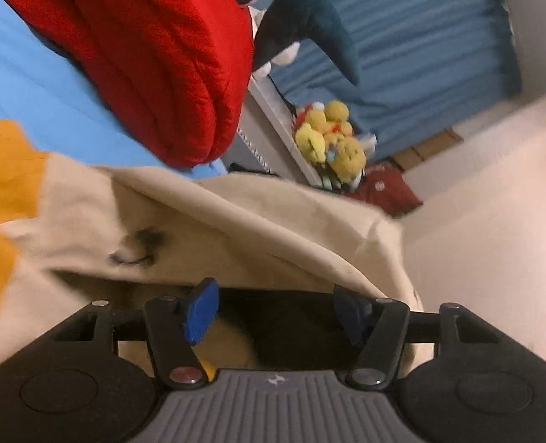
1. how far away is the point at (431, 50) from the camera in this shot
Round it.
5 feet
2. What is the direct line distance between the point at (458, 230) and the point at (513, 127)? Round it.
3 feet
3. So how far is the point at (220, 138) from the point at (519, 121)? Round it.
7 feet
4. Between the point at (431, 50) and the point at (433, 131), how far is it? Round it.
2 feet
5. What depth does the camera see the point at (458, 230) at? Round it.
4 feet
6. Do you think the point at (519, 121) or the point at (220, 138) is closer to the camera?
the point at (220, 138)
